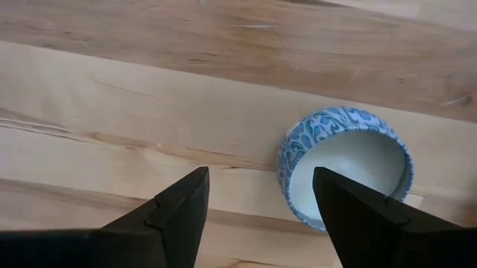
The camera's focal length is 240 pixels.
| three-part end effector move to the blue-patterned candle bowl located at column 340, row 140 | 35 millimetres to the right, 14 millimetres up and 9 millimetres forward |
